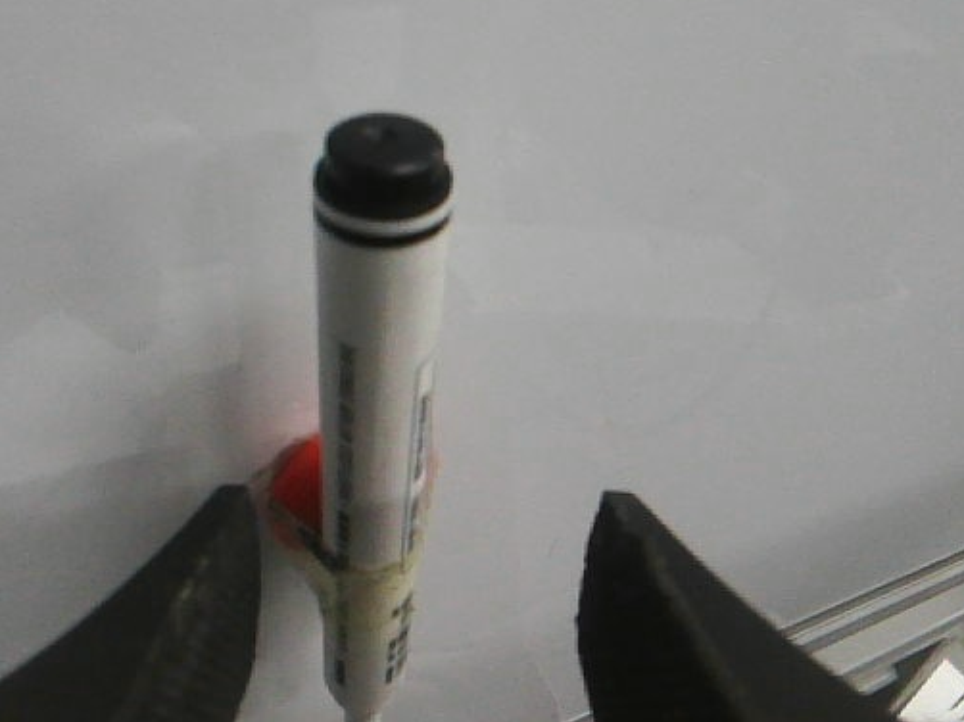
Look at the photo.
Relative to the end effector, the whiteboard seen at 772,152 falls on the right.
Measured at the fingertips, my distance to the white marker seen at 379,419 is 0.7 in.
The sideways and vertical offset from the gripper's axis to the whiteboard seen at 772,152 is 2.5 in right and 1.3 in up.
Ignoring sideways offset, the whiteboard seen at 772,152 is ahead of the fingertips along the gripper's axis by 2.9 in.
